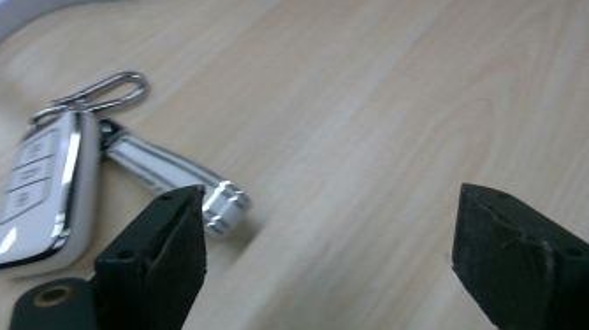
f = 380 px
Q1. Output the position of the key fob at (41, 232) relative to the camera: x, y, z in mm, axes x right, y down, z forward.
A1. (-93, 18, 136)

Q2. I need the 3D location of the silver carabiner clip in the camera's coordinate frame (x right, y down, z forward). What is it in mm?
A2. (-113, -40, 191)

